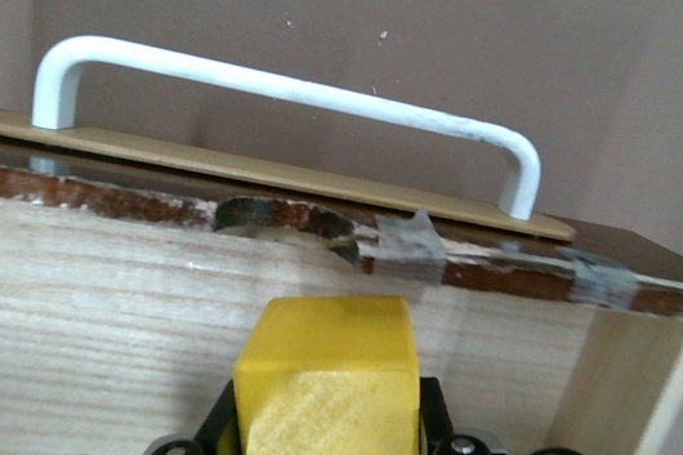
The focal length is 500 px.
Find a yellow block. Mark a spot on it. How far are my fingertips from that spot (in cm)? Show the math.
Where the fingertips would meet: pixel (332, 401), depth ≈ 16.4 cm
Yellow block: pixel (326, 378), depth ≈ 13.3 cm
Ahead = object depth - fingertip depth = 13.3 - 16.4 = -3.1 cm
Right of the fingertips ≈ 0.1 cm
Down from the fingertips ≈ -1.7 cm
Straight-line distance = √(ahead² + right² + down²) = √((-3.1)² + 0.1² + (-1.7)²) = 3.5 cm
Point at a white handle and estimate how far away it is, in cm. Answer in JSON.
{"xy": [66, 59], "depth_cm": 14.3}
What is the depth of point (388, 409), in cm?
13.4
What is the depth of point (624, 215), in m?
0.356
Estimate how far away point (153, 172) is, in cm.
13.9
